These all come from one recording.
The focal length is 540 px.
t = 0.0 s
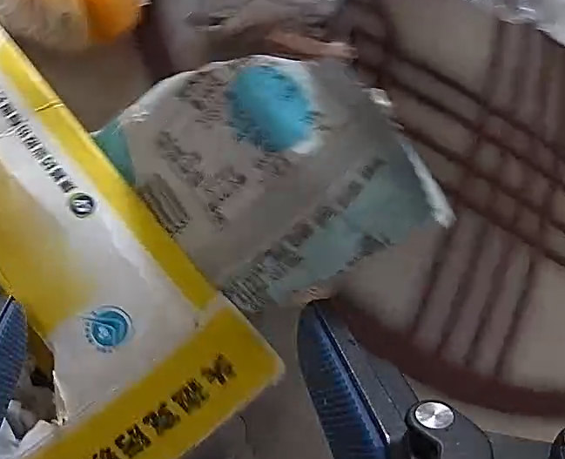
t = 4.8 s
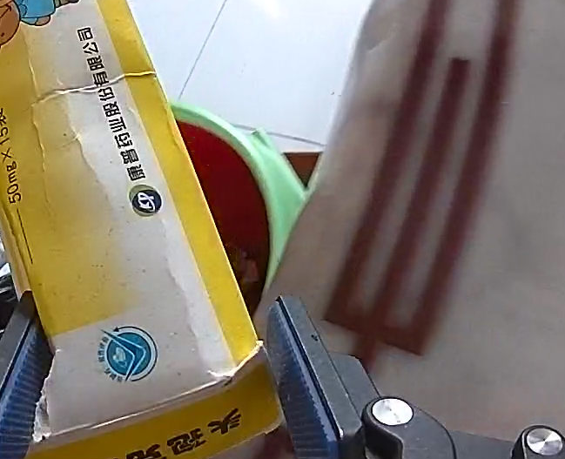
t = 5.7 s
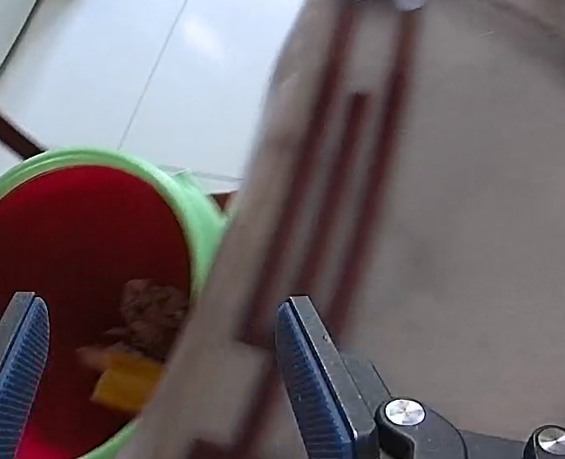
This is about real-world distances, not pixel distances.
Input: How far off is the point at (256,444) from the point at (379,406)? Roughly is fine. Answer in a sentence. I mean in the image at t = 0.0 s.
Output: It comes to 10 centimetres.
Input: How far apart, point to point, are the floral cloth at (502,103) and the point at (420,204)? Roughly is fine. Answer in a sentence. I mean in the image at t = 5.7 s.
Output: They're about 6 centimetres apart.
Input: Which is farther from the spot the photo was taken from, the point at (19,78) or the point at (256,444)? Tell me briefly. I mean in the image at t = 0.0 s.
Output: The point at (256,444).
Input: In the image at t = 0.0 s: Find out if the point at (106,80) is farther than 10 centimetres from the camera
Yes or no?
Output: Yes.
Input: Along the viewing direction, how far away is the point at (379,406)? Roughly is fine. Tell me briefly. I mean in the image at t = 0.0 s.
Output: Depth: 9 centimetres.
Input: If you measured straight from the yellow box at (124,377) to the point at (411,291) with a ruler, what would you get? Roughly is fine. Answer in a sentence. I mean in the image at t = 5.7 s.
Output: The distance is about 37 centimetres.
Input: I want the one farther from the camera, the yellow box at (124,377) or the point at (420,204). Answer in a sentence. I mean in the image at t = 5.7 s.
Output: The yellow box at (124,377) lies farther out.
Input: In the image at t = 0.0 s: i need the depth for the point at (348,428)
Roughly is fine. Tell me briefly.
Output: Around 9 centimetres.
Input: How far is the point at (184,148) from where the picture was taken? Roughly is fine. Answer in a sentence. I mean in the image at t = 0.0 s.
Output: The depth is 13 centimetres.
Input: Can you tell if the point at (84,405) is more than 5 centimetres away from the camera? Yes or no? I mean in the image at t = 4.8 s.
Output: Yes.
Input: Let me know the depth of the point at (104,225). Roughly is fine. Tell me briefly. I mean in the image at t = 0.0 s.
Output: 13 centimetres.
